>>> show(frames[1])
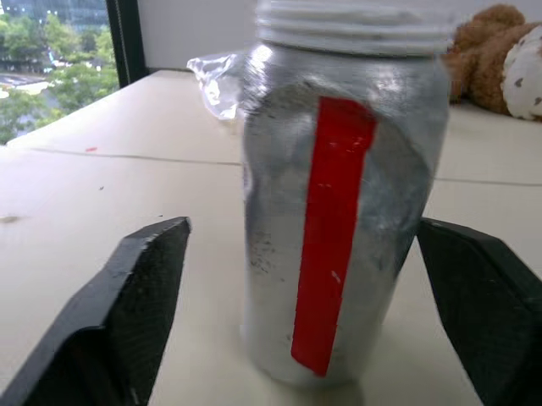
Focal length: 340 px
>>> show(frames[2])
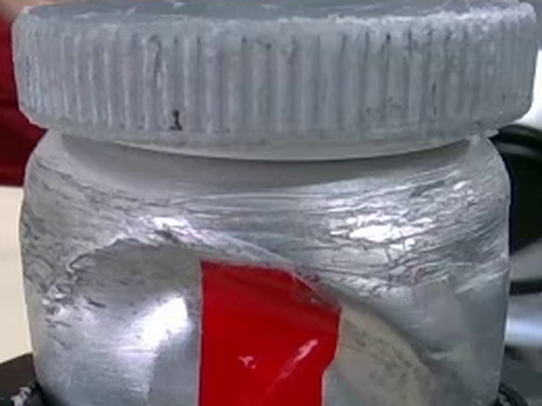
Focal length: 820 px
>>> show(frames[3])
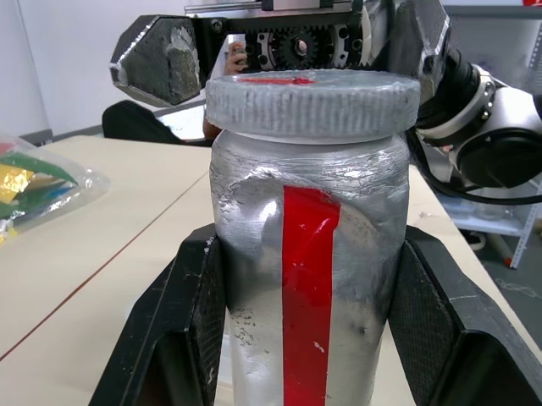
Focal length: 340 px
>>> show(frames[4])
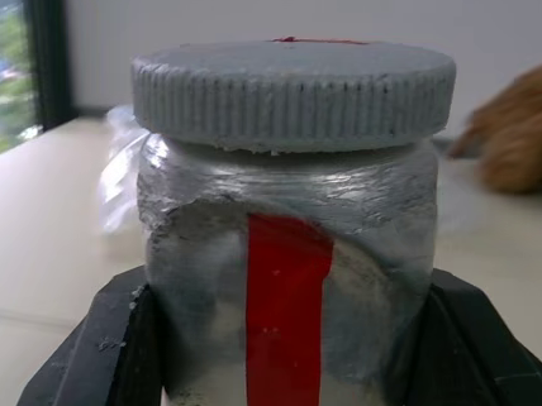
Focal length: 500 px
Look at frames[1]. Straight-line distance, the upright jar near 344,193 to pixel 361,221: 8 mm.
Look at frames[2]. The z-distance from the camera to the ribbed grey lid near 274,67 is 63 mm.
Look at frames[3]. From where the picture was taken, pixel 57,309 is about 264 mm away.
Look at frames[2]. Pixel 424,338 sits 71 mm from the camera.
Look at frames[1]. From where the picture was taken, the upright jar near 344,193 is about 71 mm away.
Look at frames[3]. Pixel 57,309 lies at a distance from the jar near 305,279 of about 271 mm.
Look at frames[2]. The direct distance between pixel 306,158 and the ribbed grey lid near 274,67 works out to 8 mm.
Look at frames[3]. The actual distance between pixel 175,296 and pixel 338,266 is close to 34 mm.
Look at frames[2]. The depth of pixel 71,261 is 72 mm.
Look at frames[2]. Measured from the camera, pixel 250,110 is 64 mm away.
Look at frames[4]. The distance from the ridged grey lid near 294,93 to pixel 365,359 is 39 mm.
